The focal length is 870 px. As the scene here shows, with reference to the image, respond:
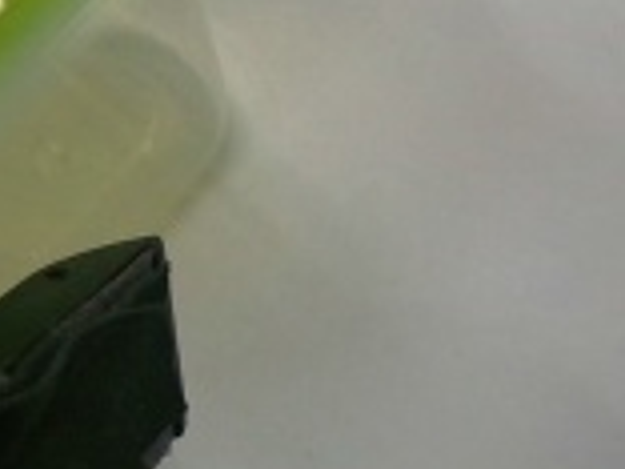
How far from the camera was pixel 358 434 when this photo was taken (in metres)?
0.145

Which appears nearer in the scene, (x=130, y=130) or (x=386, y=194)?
(x=386, y=194)

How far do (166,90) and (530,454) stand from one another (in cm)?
11.0

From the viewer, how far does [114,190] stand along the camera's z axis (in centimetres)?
18.5

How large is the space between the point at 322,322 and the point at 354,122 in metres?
0.044

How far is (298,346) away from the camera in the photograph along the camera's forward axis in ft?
0.510

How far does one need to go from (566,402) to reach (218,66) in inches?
4.15

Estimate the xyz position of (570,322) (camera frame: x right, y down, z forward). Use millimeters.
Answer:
(44, 15, 143)

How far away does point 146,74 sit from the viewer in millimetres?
200

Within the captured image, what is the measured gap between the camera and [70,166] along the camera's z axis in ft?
0.627

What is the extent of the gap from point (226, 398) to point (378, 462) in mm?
29

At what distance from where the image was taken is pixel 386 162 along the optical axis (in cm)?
17.1

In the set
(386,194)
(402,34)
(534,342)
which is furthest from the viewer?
(402,34)

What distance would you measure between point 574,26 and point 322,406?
0.307 feet

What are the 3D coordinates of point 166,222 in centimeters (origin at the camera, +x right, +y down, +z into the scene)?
(-2.6, -0.2, 17.7)

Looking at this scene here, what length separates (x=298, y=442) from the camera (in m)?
0.147

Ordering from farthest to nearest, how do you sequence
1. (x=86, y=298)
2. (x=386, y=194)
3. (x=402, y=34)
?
(x=402, y=34) → (x=386, y=194) → (x=86, y=298)

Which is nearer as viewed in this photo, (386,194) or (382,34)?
(386,194)

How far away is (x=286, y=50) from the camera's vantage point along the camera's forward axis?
0.193 m

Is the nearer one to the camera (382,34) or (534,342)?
(534,342)

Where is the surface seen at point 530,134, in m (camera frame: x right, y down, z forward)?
(0.042, -0.019, 0.165)

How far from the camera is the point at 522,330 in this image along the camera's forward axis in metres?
0.145

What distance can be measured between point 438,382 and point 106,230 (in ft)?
0.241
